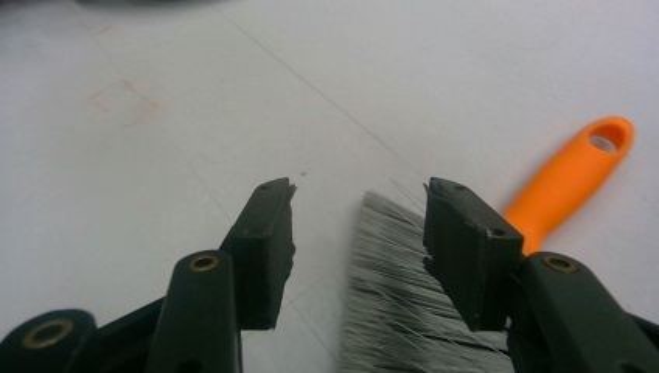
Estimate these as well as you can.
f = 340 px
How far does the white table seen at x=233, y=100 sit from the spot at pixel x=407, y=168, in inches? Around 4.6 inches.
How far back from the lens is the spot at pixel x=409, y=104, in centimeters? The spot at pixel x=409, y=104 sits about 21.0 centimeters away.
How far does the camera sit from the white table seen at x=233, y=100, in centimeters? I'd say 21.5 centimeters.
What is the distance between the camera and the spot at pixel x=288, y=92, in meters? About 0.218 meters from the camera.
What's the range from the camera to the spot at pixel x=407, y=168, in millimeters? About 183 millimeters.
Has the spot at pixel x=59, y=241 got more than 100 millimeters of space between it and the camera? yep
